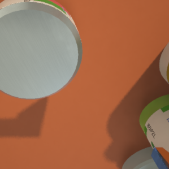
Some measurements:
Please give distance of the spot at pixel 51,104 from the can at 29,47.
9.3 centimetres.
Depth check: which is nearer the camera, the can at 29,47 or the spot at pixel 167,9?
The can at 29,47.
What's the length of the vector from the spot at pixel 85,129 to the spot at pixel 167,9?
14.8 centimetres.
How far does the spot at pixel 93,151 lie from the point of view of this shot?
30.2 centimetres.
What is the distance between the camera and the spot at pixel 51,104?
24.9 centimetres.
